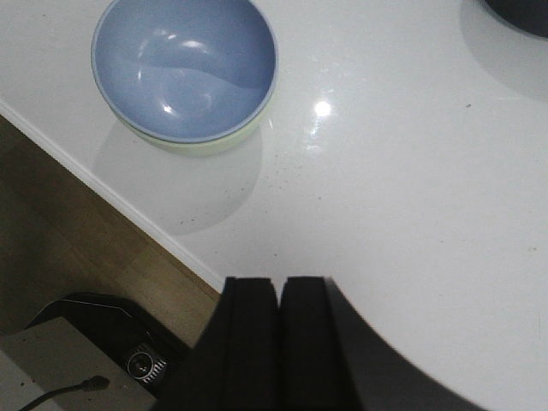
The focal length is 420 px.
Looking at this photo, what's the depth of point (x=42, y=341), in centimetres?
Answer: 73.5
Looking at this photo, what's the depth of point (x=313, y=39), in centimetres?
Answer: 41.3
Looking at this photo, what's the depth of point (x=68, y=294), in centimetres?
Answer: 107.7
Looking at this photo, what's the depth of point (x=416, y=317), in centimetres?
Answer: 32.4
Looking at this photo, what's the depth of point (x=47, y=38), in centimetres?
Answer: 40.2
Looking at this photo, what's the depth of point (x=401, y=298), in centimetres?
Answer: 32.9
